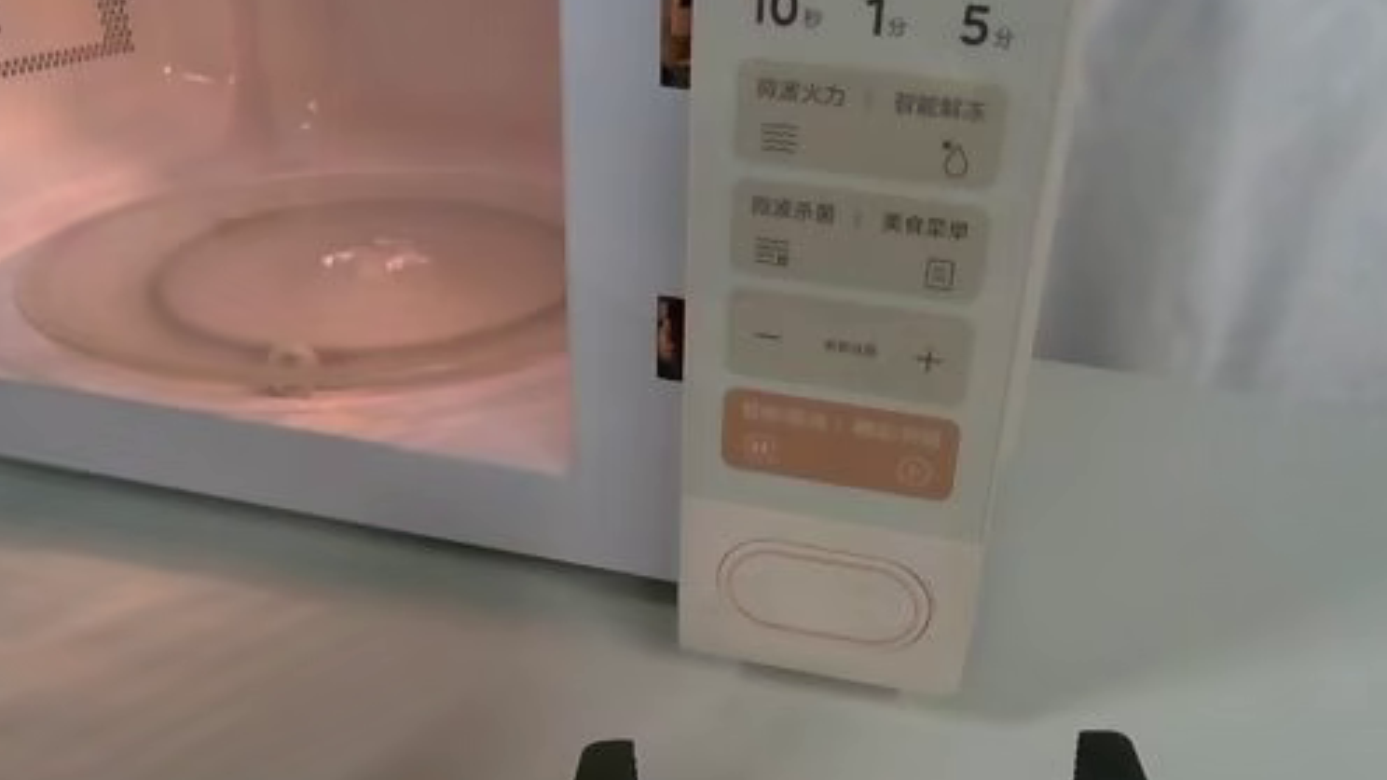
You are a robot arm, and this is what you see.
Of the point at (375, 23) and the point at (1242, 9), the point at (1242, 9) is higher.
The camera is 8.9 in above the tabletop.
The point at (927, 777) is 0.0 in above the tabletop.
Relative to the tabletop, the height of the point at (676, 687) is 0.0 in.
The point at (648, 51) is 7.0 in above the tabletop.
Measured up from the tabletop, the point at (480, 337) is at 1.9 in.
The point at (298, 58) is 3.7 in above the tabletop.
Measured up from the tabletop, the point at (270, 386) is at 1.8 in.
